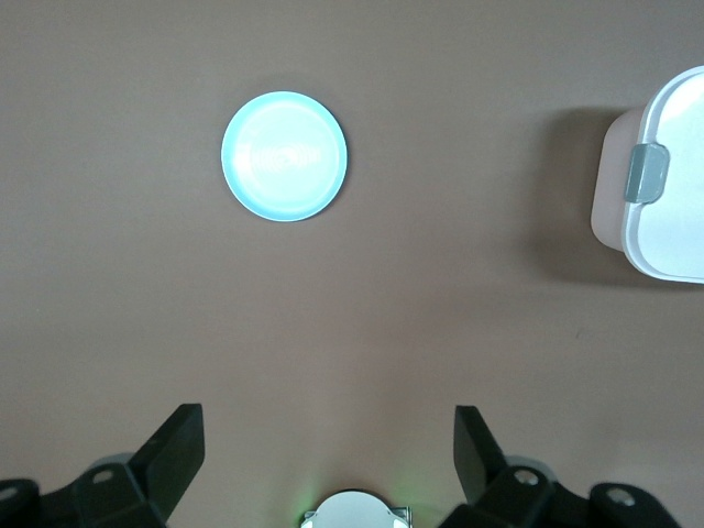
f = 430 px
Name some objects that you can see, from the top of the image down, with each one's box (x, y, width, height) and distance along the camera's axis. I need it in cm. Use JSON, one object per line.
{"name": "white plastic food container", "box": [592, 66, 112, 217], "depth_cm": 48.3}
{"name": "light blue round lid", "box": [221, 91, 127, 130], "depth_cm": 63.2}

